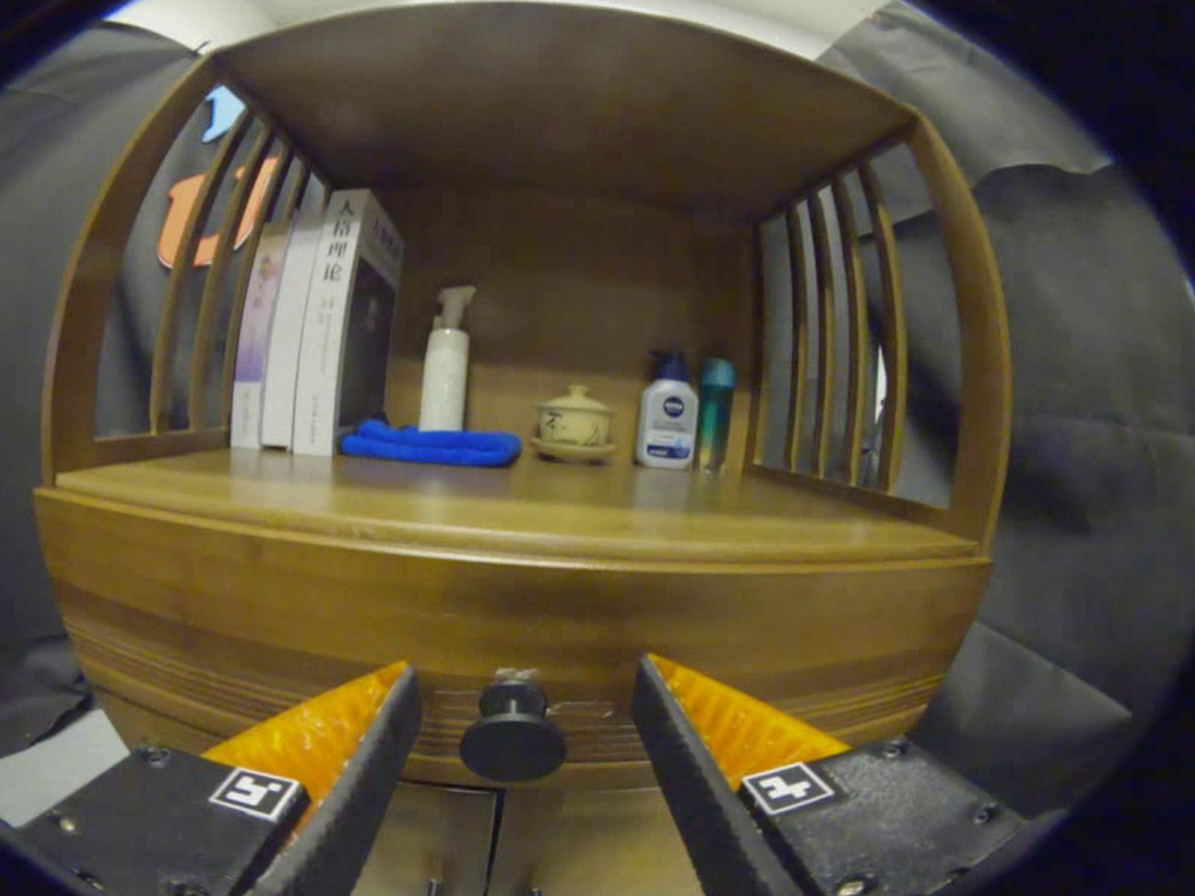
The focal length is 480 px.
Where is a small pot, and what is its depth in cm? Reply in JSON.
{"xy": [577, 421], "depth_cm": 44.0}
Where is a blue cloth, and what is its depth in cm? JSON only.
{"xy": [445, 446], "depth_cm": 37.1}
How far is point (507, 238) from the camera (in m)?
0.481
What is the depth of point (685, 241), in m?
0.481
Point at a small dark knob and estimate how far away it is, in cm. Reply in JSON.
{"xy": [510, 740], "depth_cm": 12.8}
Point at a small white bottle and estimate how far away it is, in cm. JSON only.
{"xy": [669, 401], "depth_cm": 47.9}
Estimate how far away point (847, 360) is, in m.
0.348
